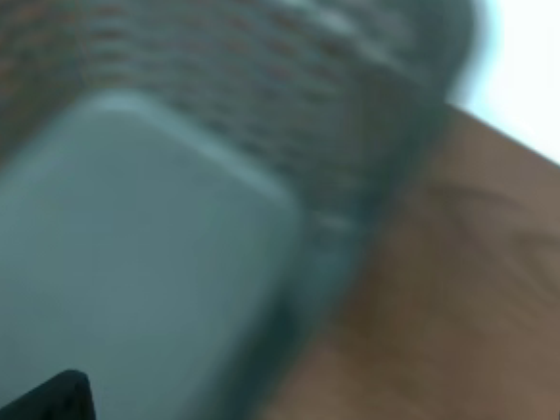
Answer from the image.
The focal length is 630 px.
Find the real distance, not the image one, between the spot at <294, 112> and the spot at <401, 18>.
13.1 centimeters
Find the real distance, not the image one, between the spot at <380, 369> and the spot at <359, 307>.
5.1 centimeters
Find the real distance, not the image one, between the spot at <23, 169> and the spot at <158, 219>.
11.1 centimeters
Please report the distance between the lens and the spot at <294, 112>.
43.5 centimeters
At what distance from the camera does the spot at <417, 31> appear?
31.4 centimeters
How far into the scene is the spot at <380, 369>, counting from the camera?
48.7 centimeters
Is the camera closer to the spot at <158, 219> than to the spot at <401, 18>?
No
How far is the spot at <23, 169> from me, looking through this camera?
49.6 centimeters
